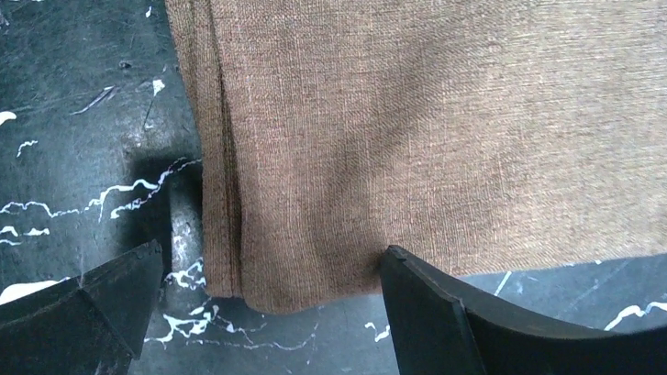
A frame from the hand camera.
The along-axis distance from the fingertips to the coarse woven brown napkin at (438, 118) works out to 0.037 metres.
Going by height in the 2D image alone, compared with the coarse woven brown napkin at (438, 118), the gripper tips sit lower.
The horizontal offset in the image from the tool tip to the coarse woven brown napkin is 0.064 metres right.
